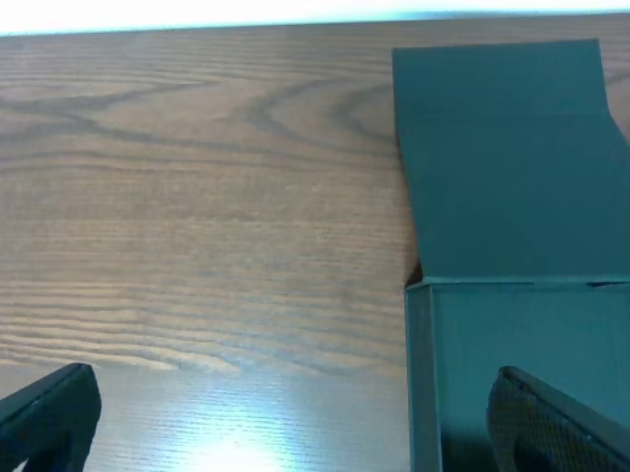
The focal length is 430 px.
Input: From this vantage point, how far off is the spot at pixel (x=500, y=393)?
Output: Roughly 0.093 metres from the viewpoint.
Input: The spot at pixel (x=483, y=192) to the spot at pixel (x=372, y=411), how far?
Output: Close to 0.215 metres.
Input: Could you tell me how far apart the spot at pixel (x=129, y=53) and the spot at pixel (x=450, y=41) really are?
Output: Straight line: 0.339 metres.
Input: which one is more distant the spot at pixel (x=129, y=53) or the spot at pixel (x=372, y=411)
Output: The spot at pixel (x=129, y=53), it's more distant.
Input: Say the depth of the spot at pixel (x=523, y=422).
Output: Roughly 0.084 metres from the viewpoint.
